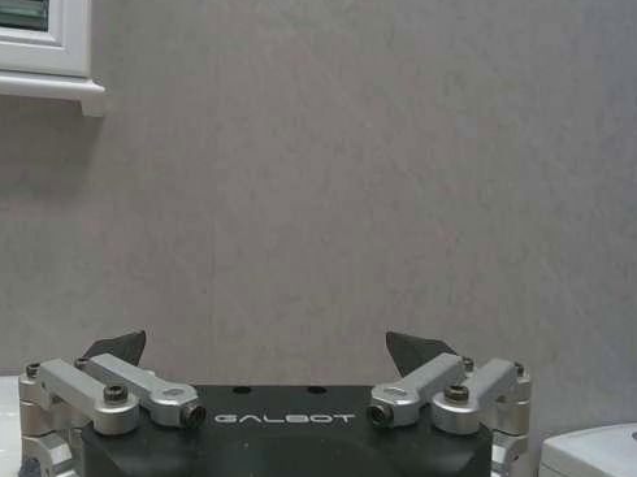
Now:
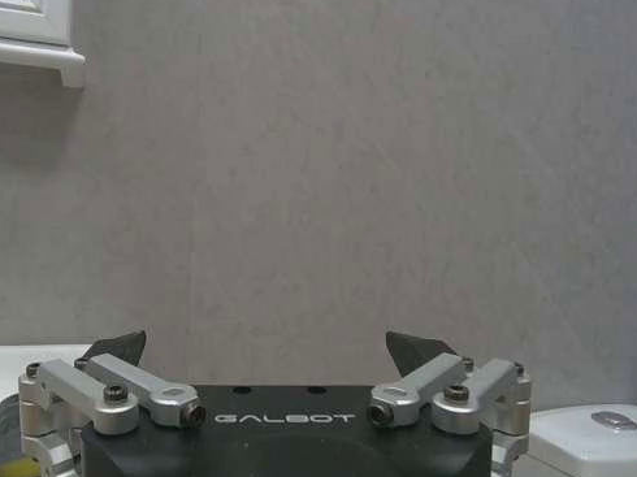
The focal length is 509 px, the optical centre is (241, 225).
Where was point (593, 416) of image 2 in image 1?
[634, 436]
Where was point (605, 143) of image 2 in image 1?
[632, 152]
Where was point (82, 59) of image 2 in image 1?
[102, 89]
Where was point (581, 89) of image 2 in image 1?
[605, 97]
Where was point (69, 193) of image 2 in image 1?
[91, 221]
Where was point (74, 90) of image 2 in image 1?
[95, 119]
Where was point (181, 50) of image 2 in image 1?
[198, 75]
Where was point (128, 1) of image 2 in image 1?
[144, 30]
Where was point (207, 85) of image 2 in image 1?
[225, 109]
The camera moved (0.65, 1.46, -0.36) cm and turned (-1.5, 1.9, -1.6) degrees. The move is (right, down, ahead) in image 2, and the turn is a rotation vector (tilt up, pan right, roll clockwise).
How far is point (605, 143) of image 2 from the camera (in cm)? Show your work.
Same point in image 1: (632, 152)
Lens distortion: too large to triangulate
Depth by eye ≈ 99.7 cm
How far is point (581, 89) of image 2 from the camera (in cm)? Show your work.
Same point in image 1: (605, 97)
Lens distortion: small
Without the rotation = (605, 97) rotated by (1.5, -1.9, 1.6) degrees = (586, 96)
Shift in y = 96 - 89 = 7 px, too small to triangulate
Depth by eye ≈ 97.9 cm
